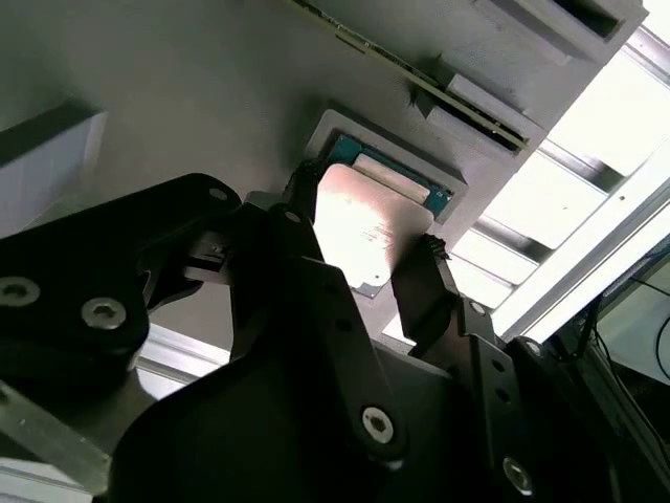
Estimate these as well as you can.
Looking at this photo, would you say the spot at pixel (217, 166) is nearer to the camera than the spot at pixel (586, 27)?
Nope.
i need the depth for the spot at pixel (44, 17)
0.130 m.
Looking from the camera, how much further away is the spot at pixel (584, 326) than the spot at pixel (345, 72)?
0.813 m.
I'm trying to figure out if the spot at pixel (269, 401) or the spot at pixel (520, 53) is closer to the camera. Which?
The spot at pixel (269, 401).
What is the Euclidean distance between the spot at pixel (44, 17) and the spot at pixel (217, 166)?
0.069 m.
